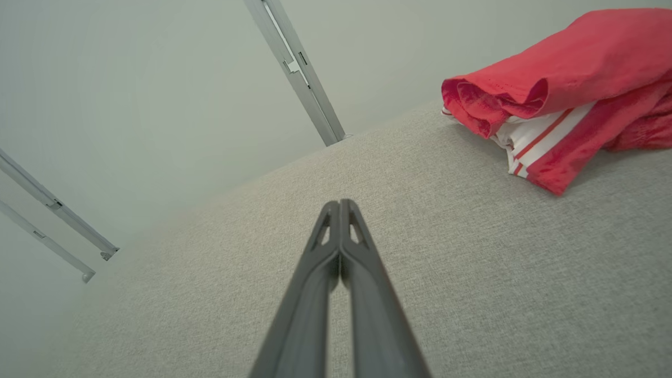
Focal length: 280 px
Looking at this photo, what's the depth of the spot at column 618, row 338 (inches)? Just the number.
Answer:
5.7
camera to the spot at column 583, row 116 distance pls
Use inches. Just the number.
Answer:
8.1
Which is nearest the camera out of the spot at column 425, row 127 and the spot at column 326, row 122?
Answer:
spot at column 425, row 127
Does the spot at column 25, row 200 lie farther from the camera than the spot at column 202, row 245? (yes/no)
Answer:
yes
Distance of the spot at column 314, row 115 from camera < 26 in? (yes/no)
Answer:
no
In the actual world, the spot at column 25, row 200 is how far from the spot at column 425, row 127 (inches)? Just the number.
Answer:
52.9
